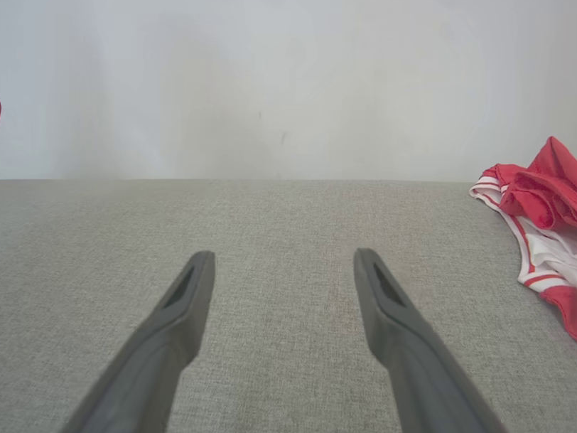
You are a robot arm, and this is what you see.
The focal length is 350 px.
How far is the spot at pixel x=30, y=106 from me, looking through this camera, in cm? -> 59.4 cm.
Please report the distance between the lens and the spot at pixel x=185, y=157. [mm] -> 589 mm.
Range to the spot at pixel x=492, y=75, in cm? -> 46.3 cm.
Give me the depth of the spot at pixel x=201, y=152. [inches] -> 22.8 in.
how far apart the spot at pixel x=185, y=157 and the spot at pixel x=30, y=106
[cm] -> 27.0 cm.
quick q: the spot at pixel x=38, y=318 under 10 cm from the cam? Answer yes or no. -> No.
